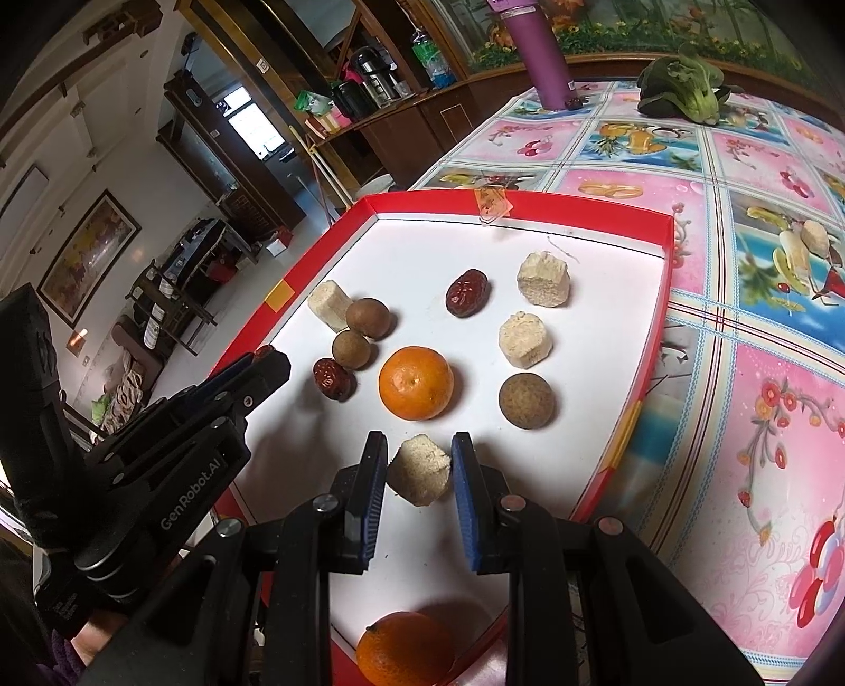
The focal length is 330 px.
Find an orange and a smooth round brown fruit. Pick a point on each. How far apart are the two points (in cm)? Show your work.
Orange: pixel (415, 379), depth ~ 13.2 cm
Smooth round brown fruit: pixel (526, 399), depth ~ 11.6 cm
Difference across the image ~ 4.2 cm
Depth difference = 13.2 - 11.6 = 1.6 cm
Total distance = sqrt(difference across the image**2 + depth difference**2) = sqrt(4.2**2 + 1.6**2) = 4.5 cm
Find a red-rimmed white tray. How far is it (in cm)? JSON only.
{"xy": [397, 248], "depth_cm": 24.7}
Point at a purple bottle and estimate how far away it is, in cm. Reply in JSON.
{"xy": [550, 91], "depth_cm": 31.3}
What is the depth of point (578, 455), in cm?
11.0
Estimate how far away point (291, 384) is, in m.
0.210
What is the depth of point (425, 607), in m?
0.100
